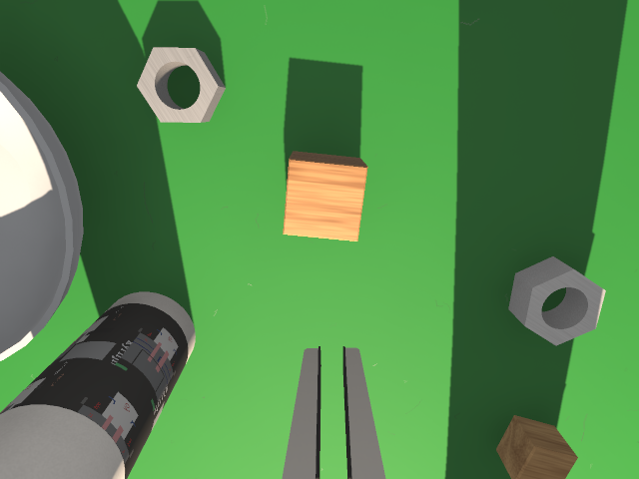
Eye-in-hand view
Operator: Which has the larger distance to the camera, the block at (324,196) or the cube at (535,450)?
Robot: Depth comparison of the block at (324,196) and the cube at (535,450): the farther is the cube.
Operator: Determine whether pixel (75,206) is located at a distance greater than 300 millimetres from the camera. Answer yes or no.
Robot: no
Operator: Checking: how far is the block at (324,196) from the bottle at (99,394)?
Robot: The direct distance between the block at (324,196) and the bottle at (99,394) works out to 120 millimetres.
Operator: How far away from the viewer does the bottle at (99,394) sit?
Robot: The bottle at (99,394) lies at roughly 162 millimetres from the camera.
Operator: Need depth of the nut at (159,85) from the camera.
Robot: The camera is separated from the nut at (159,85) by 199 millimetres.
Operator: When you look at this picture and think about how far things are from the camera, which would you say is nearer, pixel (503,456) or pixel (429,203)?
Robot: Of pixel (503,456) and pixel (429,203), the one in front from the camera's view is pixel (429,203).
